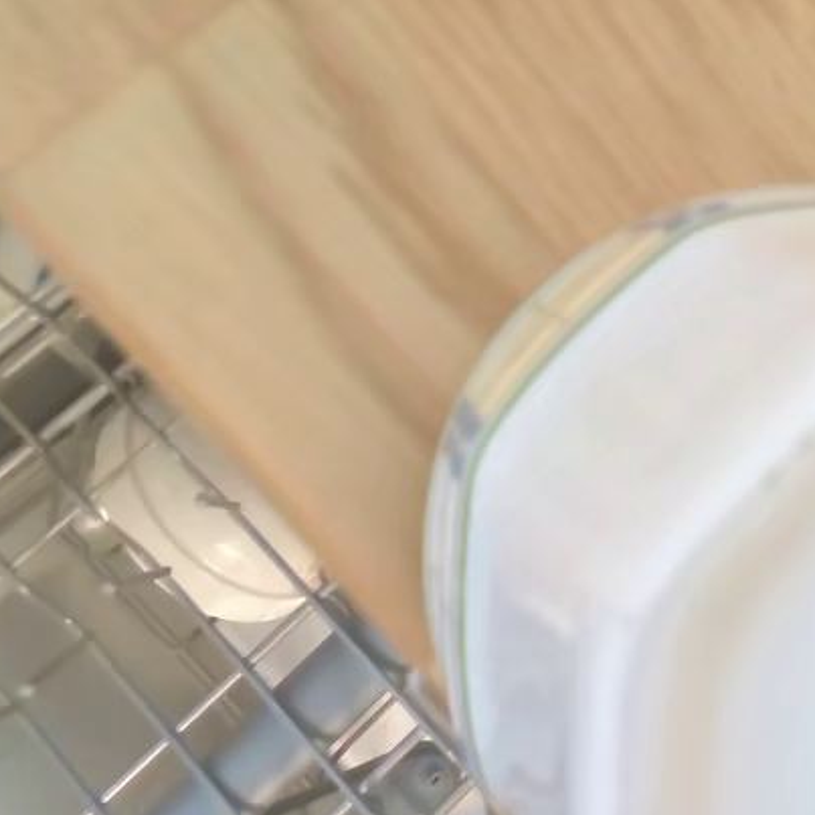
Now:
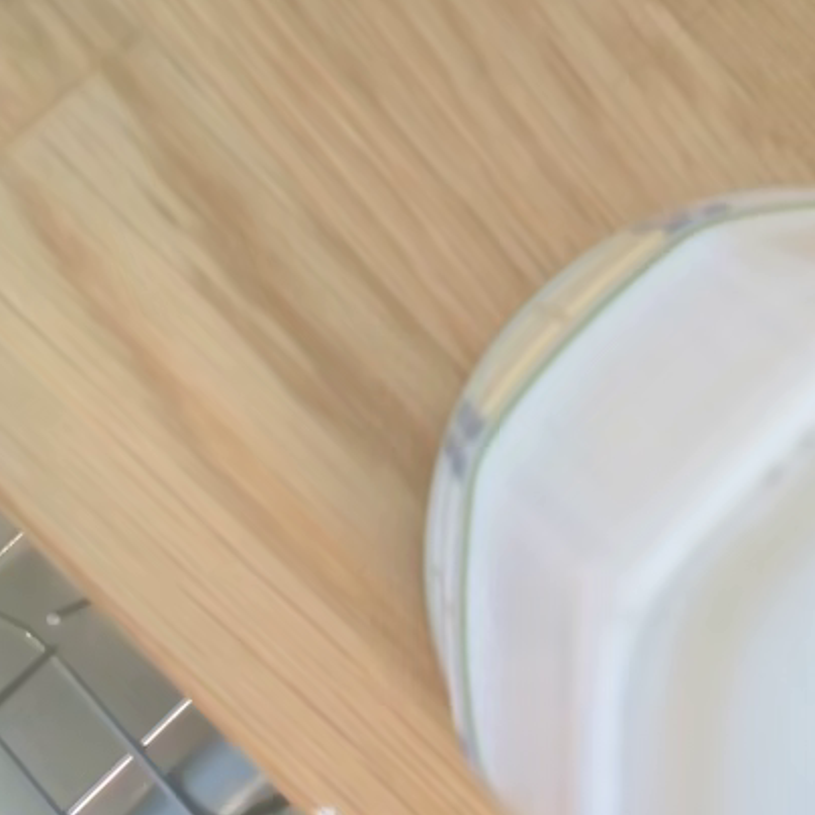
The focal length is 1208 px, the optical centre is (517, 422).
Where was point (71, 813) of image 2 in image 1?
[104, 799]
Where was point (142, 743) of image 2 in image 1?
[177, 729]
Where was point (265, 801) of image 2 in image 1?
[296, 795]
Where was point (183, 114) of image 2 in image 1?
[329, 24]
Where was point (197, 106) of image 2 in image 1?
[342, 17]
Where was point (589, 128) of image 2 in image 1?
[690, 51]
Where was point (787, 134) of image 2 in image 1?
out of view
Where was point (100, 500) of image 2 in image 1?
[251, 366]
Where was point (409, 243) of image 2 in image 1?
[529, 147]
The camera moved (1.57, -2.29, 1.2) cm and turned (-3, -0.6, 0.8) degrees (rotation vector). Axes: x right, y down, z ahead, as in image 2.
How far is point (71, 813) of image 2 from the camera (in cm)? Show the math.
Match in image 1: (104, 799)
Lens distortion: small
Without the rotation = (104, 799) rotated by (3, 0.6, -0.8) degrees = (129, 735)
Parallax in y = 735 − 813 = -78 px
Pixels from centre = 735 − 422 = 313 px
Depth = (focal length × move down − pixels from centre × move ahead) / parallax = (1208 × (-2.29) − 313 × 1.2) / (-78) = (-2766.32 − 375.6) / (-78) = -3141.92 / (-78) = 40.3 cm
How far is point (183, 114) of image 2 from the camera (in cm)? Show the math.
Match in image 1: (329, 24)
Lens distortion: small
Without the rotation = (329, 24) rotated by (3, 0.6, -0.8) degrees = (332, -44)
Parallax in y = -44 − 114 = -158 px
Pixels from centre = -44 − 422 = -466 px
Depth = (focal length × move down − pixels from centre × move ahead) / parallax = (1208 × (-2.29) − (-466) × 1.2) / (-158) = (-2766.32 − (-559.2)) / (-158) = -2207.12 / (-158) = 14.0 cm
